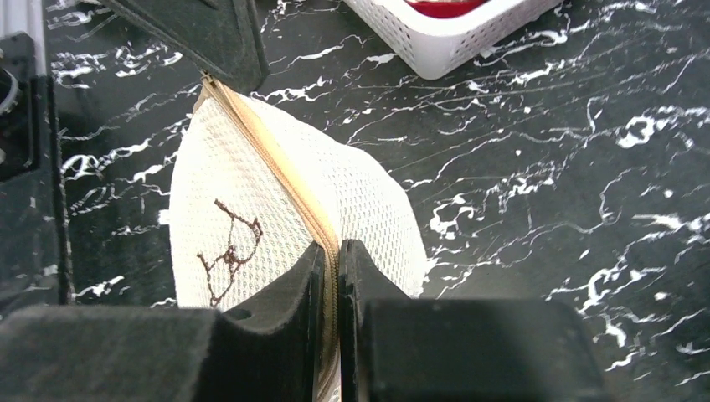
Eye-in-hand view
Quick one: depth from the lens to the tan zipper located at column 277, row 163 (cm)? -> 14.7 cm.
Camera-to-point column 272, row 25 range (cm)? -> 41.1 cm.
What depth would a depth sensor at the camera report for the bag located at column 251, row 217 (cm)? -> 16.6 cm.
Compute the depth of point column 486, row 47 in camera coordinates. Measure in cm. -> 36.6 cm.
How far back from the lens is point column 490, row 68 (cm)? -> 36.7 cm.
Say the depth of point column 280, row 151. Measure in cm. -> 14.9 cm.
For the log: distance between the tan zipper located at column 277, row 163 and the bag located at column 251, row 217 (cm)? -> 3.4 cm.
